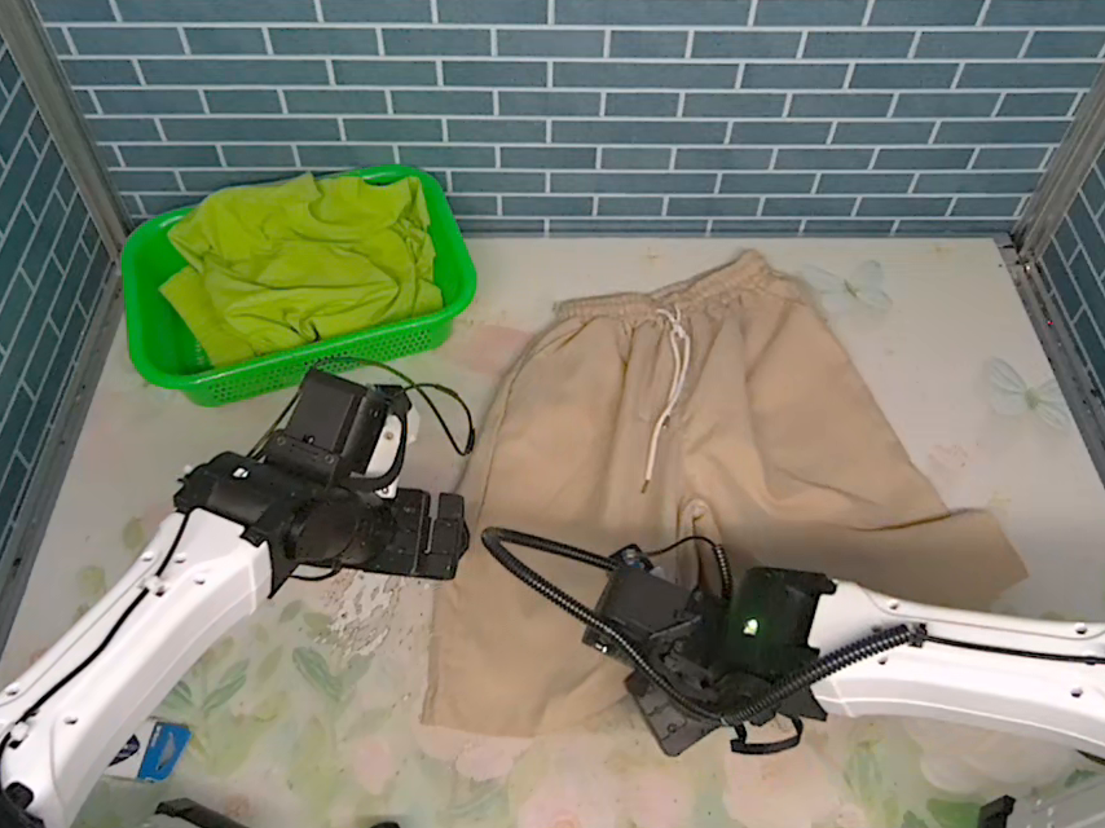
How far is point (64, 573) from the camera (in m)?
0.957
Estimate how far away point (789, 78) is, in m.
1.097
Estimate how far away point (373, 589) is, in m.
0.938
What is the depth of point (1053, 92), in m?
1.113
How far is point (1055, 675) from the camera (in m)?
0.472
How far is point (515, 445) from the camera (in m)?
1.024
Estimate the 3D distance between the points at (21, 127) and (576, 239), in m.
0.670
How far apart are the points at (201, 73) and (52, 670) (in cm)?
79.6
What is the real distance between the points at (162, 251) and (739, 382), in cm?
68.2
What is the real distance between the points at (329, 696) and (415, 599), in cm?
11.7
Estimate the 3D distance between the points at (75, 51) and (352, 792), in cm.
83.9
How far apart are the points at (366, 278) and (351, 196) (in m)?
0.121
